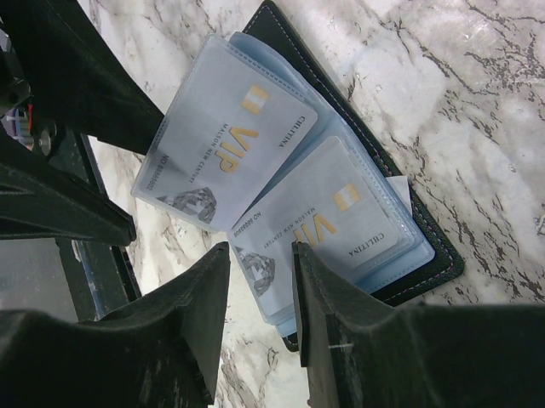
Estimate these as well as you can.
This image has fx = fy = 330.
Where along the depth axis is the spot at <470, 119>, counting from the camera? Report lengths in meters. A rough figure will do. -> Estimated at 0.12m.
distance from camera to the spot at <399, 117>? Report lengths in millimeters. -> Its depth is about 138mm.
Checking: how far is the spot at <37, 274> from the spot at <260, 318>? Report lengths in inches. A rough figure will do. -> Around 17in, point to point.
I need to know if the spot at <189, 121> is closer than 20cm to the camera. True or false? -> True.
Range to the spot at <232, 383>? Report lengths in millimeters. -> The depth is 221mm.
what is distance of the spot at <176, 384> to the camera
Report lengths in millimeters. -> Roughly 73mm from the viewpoint.
